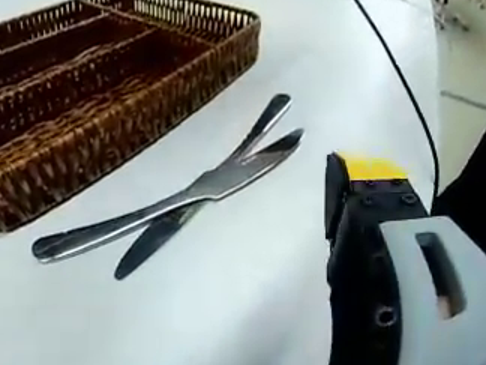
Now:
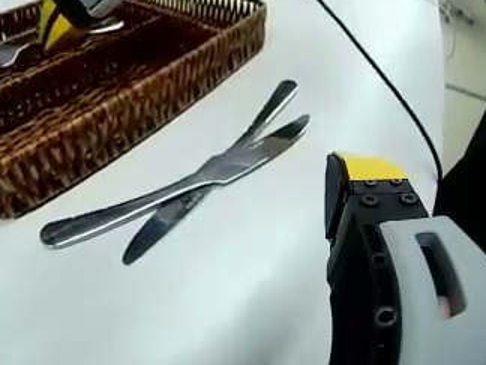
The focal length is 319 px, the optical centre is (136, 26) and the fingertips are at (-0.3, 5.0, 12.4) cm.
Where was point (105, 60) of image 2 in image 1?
[98, 74]
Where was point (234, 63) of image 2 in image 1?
[228, 77]
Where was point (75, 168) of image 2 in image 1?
[67, 183]
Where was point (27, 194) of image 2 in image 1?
[19, 208]
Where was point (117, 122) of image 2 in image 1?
[109, 137]
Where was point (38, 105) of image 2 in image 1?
[30, 119]
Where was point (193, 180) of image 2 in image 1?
[185, 195]
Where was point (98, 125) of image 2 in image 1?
[89, 140]
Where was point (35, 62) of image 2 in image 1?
[28, 75]
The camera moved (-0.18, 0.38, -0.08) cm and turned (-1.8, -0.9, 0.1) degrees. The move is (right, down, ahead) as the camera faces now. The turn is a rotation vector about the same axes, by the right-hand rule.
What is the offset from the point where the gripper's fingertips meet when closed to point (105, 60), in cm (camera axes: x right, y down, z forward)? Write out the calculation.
In image 1: (98, 74)
Lens distortion: small
With the camera's turn undone = (98, 74) rotated by (1.8, 0.9, -0.1) degrees = (103, 64)
Shift in y = 64 - 60 = 4 px, too small to triangulate
Depth ≈ 31.2 cm
Right of the camera = (x - centre x) * depth / focal length = (105 - 136) * 31.2 / 319 = -3.0 cm
Down from the camera = (y - centre y) * depth / focal length = (60 - 26) * 31.2 / 319 = 3.3 cm
Offset = (right, down, depth) - fingertips = (-3.0, 3.3, 31.2) - (-0.3, 5.0, 12.4) = (-2.7, -1.7, 18.8) cm
Between the fingers? no
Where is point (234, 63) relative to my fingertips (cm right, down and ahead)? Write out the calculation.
In image 1: (228, 77)
Lens distortion: small
With the camera's turn undone = (228, 77) rotated by (1.8, 0.9, -0.1) degrees = (233, 67)
Shift in y = 67 - 63 = 4 px, too small to triangulate
Depth ≈ 32.0 cm
Right of the camera ≈ 10.3 cm
Down from the camera ≈ 3.9 cm
Offset = (right, down, depth) - fingertips = (10.3, 3.9, 32.0) - (-0.3, 5.0, 12.4) = (10.6, -1.1, 19.6) cm
Between the fingers? no
